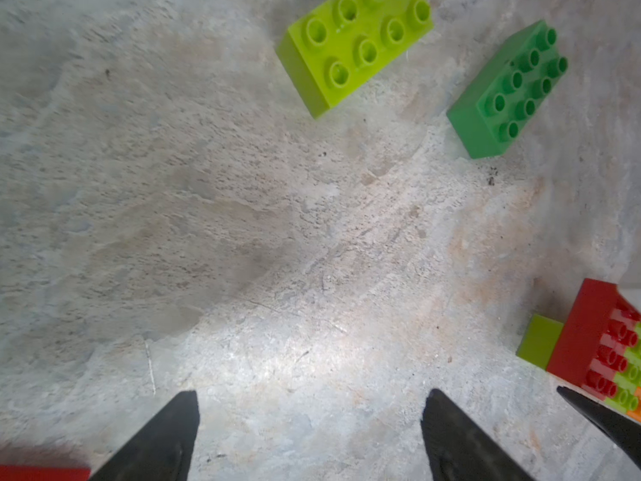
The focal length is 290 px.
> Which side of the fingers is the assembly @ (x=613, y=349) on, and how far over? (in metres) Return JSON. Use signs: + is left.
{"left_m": -0.181}
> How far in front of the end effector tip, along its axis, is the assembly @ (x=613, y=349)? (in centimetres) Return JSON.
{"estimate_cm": 6.2}
